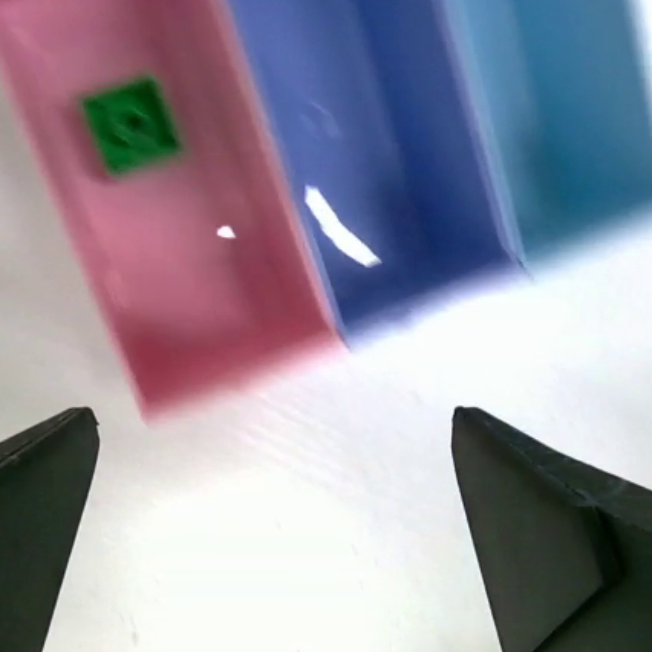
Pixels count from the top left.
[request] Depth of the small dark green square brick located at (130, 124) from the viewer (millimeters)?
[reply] about 239 mm
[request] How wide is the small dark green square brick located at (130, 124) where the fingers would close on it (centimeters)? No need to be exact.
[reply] about 3 cm
